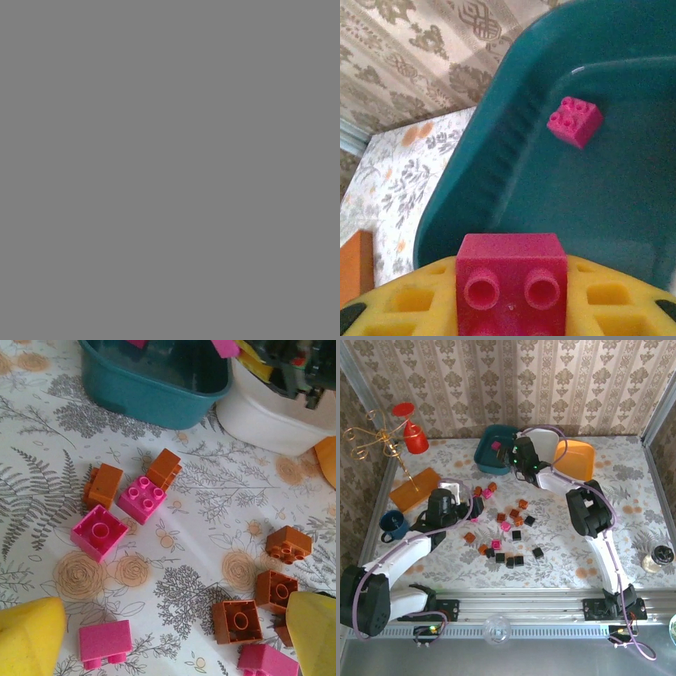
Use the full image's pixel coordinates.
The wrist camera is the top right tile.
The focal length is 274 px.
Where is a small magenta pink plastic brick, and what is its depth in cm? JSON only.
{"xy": [511, 276], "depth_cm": 7.3}
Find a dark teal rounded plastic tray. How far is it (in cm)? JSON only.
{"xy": [616, 196], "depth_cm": 19.1}
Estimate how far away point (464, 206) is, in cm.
22.6
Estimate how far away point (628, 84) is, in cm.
22.4
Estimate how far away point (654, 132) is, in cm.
19.4
